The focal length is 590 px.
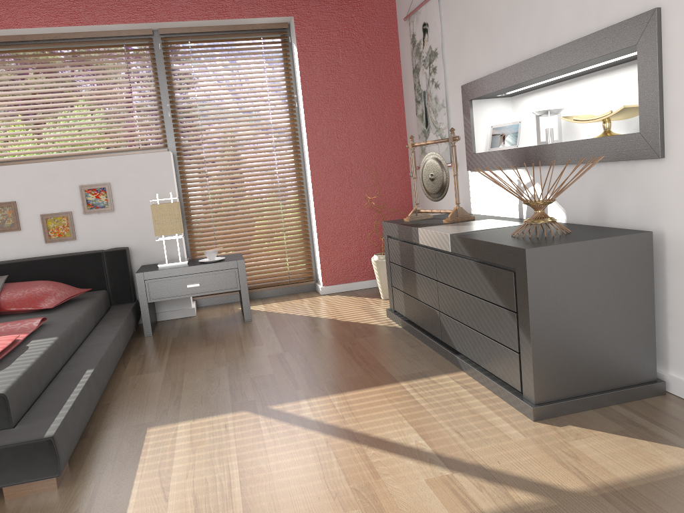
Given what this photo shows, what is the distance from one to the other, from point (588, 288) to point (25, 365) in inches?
83.6

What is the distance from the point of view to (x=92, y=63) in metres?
4.26

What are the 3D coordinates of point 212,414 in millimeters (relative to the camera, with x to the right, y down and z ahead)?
(-533, 648, 2429)

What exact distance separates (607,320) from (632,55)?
3.60 ft

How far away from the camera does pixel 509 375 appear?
2244 mm

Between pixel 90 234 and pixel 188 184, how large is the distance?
803mm

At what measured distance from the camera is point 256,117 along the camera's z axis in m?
4.58

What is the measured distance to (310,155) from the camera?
4.52 m

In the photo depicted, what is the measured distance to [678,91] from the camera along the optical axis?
6.54 feet

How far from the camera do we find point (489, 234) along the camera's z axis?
2.48 m

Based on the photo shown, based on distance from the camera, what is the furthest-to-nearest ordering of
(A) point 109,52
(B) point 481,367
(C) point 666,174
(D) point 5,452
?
(A) point 109,52
(B) point 481,367
(C) point 666,174
(D) point 5,452

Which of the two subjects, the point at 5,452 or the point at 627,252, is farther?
the point at 627,252

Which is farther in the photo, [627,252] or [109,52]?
[109,52]

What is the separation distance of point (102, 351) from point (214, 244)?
1.89 metres

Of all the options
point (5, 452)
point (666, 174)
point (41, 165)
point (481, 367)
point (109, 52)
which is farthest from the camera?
point (109, 52)

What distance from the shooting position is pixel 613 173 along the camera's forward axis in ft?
7.75

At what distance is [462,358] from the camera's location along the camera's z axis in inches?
105

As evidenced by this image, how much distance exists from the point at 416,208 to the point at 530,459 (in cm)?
192

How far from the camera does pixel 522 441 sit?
193 centimetres

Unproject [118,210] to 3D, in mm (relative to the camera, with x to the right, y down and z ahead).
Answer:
(-1569, -326, 4159)

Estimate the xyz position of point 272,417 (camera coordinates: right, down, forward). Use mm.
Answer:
(-273, 634, 2339)

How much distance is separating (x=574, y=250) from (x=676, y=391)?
662 millimetres

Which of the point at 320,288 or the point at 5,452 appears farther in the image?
the point at 320,288
